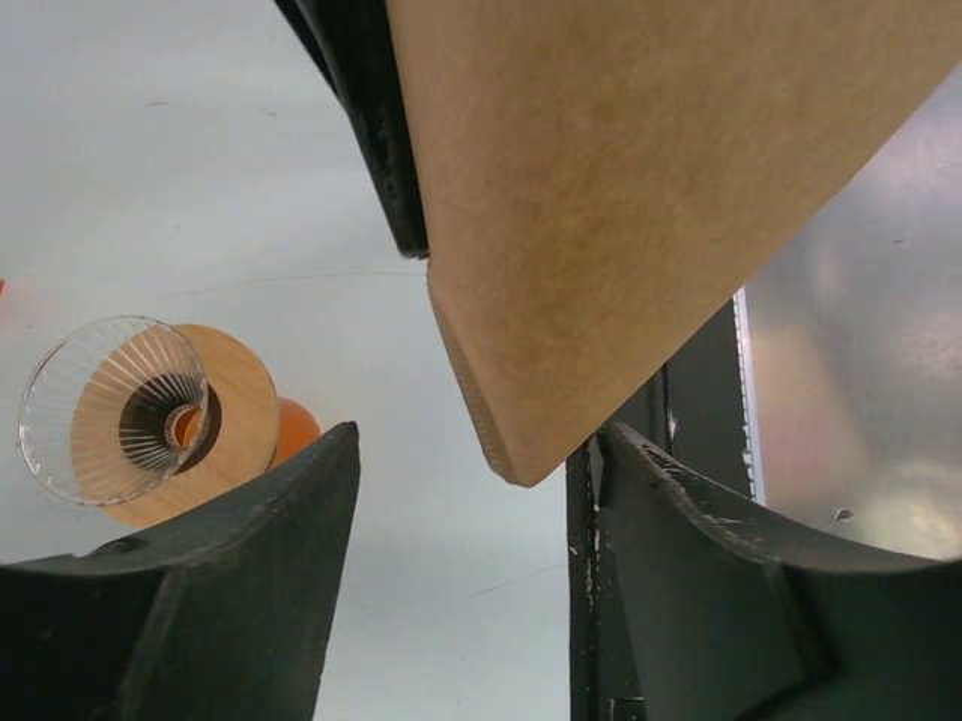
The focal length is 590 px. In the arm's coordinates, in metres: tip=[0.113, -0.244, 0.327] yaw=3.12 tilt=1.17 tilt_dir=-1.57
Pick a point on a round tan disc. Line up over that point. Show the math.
Round tan disc: pixel (238, 457)
Where the gripper would land: (478, 434)
Offset right in the image ~ -0.149 m
Offset up in the image ~ 0.021 m (measured in the arm's xy plane; from this camera angle, the point appears below the landing spot)
Image right, in the arm's axes = (cos(yaw), sin(yaw)) = (cos(3.12), sin(3.12)) = (-1.000, 0.022)
Image up, in the arm's axes = (-sin(yaw), cos(yaw)) = (-0.022, -1.000)
Move = offset right * image right + offset up * image up = -0.149 * (-1.000, 0.022) + 0.021 * (-0.022, -1.000) = (0.149, -0.024) m
Goal = tip + move = (0.113, -0.244) + (0.149, -0.024) = (0.262, -0.268) m
Length of the move = sqrt(0.149**2 + (-0.024)**2) = 0.151 m
Lined up to begin with (within 0.02 m)? 0.151 >= 0.02, so no
